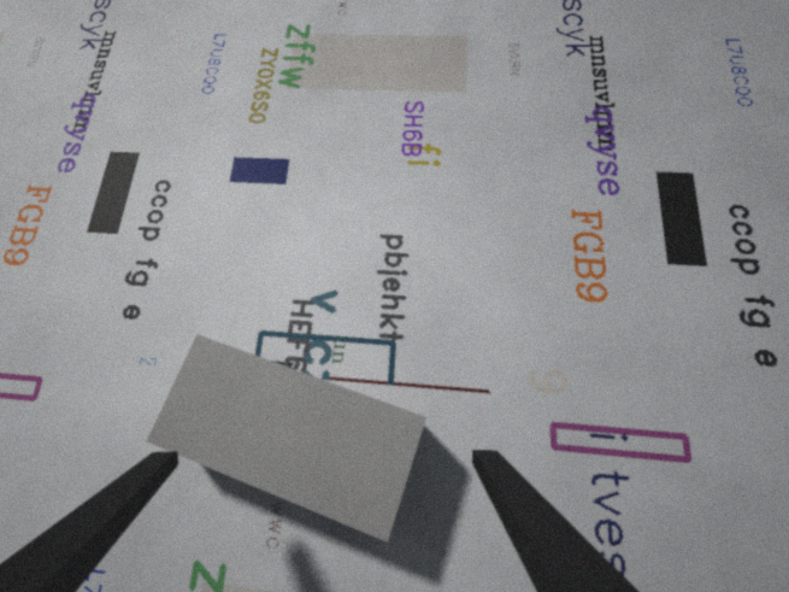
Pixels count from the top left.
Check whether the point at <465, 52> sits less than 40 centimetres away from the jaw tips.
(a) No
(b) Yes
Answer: b
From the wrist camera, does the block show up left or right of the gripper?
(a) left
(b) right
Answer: a
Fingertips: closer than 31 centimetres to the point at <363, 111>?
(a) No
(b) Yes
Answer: b
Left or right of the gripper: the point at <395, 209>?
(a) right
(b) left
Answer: a
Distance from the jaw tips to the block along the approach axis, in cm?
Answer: 1.6 centimetres.
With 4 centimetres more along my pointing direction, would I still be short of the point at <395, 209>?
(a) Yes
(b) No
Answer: a
